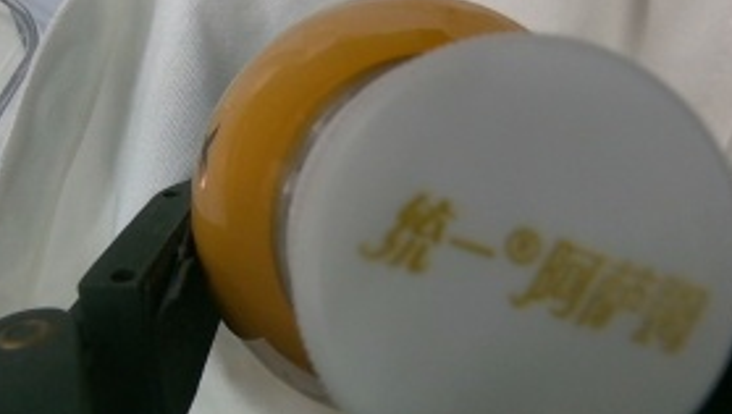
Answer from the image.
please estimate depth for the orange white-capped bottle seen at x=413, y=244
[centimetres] Roughly 5.0 cm.
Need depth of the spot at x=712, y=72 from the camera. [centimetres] Roughly 18.1 cm.
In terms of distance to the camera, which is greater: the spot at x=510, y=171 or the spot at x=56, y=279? The spot at x=56, y=279.
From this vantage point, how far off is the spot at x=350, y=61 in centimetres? Roughly 7.5 cm.
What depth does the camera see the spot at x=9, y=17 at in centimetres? Roughly 19.6 cm.
